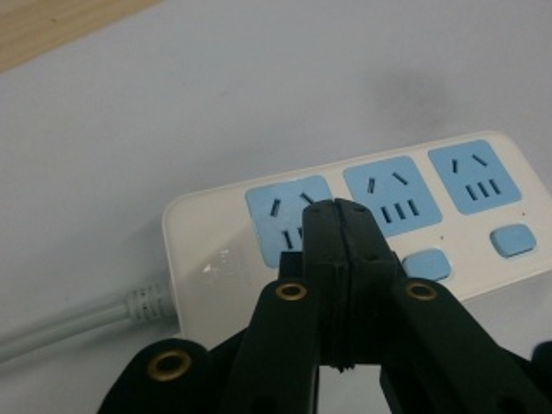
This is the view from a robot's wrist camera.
Find the strip and give the pixel. (394, 197)
Is pixel (12, 150) more distant from the camera than 0.3 metres? Write 1 for yes and 0 for no. 0
